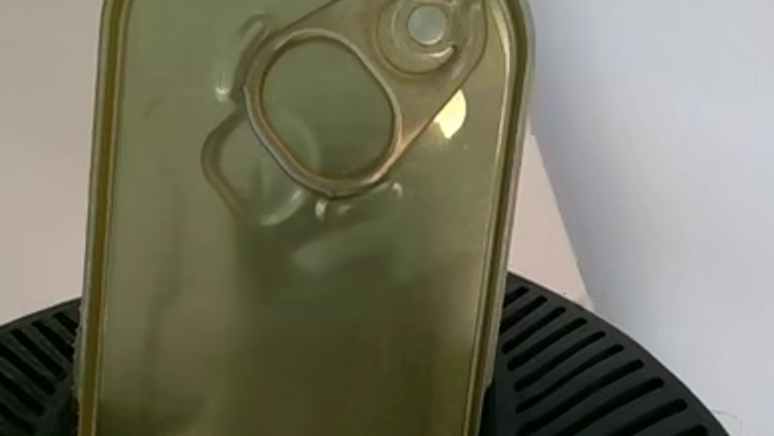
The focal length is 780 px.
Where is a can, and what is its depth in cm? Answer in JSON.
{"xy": [315, 66], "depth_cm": 9.5}
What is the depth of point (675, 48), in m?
0.528
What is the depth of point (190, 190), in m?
0.097
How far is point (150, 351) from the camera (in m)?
0.099
